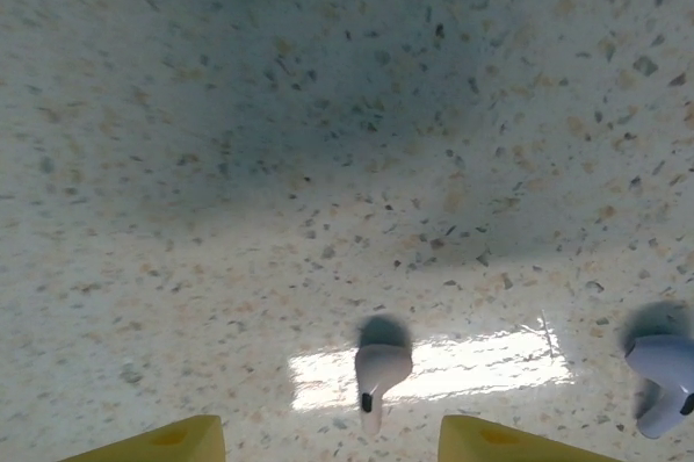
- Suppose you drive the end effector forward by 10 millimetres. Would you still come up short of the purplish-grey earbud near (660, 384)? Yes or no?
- Yes
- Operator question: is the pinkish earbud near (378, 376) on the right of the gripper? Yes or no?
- Yes
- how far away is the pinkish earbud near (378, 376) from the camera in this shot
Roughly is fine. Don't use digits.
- One hundred twenty-two millimetres
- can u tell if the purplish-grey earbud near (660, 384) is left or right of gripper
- Right
